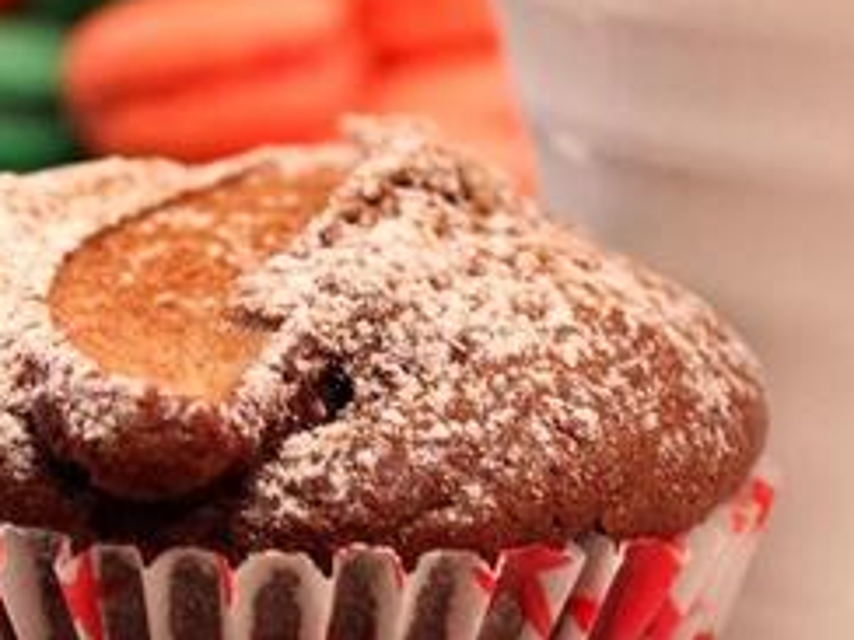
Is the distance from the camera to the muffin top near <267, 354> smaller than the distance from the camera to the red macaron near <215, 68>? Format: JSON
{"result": true}

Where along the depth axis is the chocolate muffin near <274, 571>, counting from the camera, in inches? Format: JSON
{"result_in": 9}

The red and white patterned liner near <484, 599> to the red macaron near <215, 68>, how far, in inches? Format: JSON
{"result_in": 9}

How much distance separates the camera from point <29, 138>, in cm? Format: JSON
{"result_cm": 47}

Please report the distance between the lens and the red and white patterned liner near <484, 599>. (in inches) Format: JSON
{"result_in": 9}

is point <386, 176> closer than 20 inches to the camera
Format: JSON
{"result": true}

